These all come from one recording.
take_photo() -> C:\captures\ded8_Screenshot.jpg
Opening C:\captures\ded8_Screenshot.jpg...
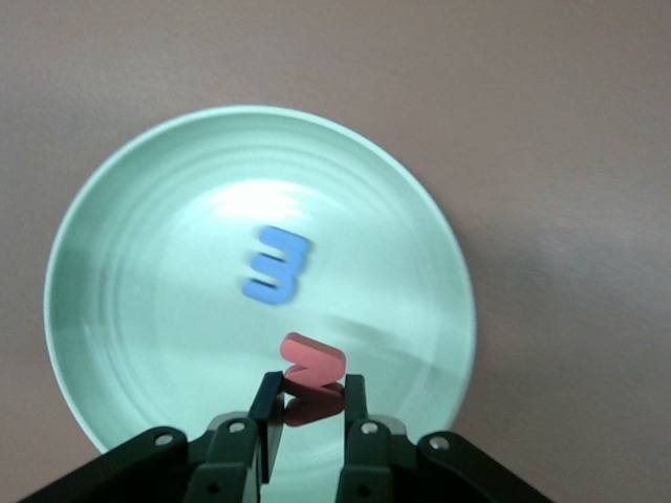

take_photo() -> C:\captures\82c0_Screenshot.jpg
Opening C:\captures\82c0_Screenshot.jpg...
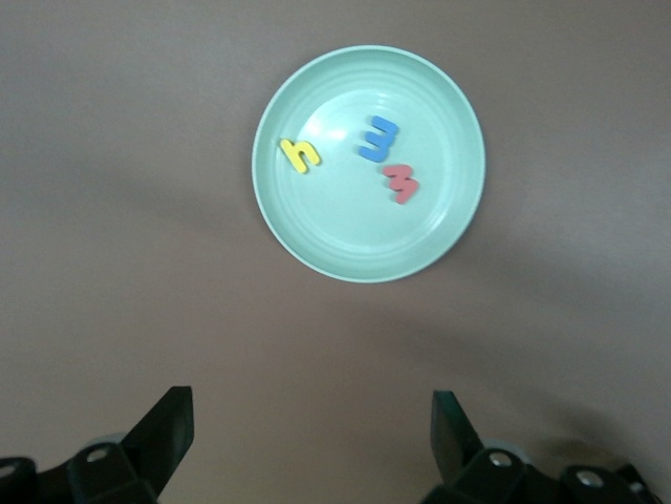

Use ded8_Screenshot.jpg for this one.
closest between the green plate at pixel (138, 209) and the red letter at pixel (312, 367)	red letter
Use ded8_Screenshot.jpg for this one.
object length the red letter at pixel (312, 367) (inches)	1.2
